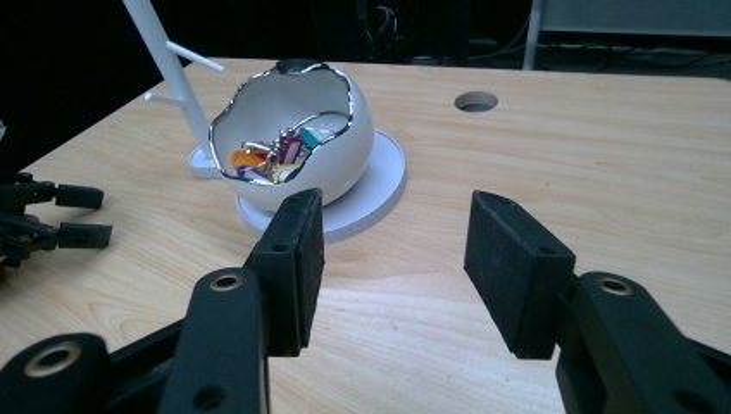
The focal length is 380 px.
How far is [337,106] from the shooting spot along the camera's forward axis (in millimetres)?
329

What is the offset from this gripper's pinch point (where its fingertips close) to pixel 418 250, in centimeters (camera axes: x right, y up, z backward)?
(3.3, -2.8, -18.5)

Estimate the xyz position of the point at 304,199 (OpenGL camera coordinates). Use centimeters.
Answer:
(-1.6, 0.2, -10.2)

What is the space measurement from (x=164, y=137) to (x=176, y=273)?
0.864 feet

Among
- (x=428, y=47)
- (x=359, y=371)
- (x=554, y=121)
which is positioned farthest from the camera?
(x=428, y=47)

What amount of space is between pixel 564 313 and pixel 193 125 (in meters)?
0.40

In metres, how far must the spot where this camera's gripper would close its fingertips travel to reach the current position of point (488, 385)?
0.16

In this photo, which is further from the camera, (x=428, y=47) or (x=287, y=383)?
(x=428, y=47)

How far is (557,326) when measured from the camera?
0.08 meters

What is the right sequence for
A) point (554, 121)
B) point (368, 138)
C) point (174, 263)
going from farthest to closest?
point (554, 121)
point (174, 263)
point (368, 138)

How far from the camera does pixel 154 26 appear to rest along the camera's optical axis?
1.087 feet

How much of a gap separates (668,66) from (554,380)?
1.98m

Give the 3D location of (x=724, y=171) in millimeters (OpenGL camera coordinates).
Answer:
(292, 28, -302)

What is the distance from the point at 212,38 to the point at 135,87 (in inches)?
16.73

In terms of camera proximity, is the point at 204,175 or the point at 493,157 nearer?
the point at 493,157

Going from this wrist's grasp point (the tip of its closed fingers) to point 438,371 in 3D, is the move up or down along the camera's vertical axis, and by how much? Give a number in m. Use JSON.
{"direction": "down", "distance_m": 0.095}

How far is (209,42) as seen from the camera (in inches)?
56.21

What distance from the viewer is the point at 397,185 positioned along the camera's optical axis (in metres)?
0.34

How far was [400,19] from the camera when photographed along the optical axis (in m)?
1.90

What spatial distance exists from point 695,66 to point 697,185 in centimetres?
181.5

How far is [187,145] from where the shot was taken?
18.87 inches

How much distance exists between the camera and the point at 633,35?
1.70m

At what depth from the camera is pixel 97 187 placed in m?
0.45

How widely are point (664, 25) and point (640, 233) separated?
1.50m

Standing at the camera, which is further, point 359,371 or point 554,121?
point 554,121

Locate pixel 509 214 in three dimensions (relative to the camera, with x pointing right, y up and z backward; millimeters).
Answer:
(34, -2, -89)

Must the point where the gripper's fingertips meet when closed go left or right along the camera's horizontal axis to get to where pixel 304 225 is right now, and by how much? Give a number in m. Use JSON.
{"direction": "left", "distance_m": 0.023}
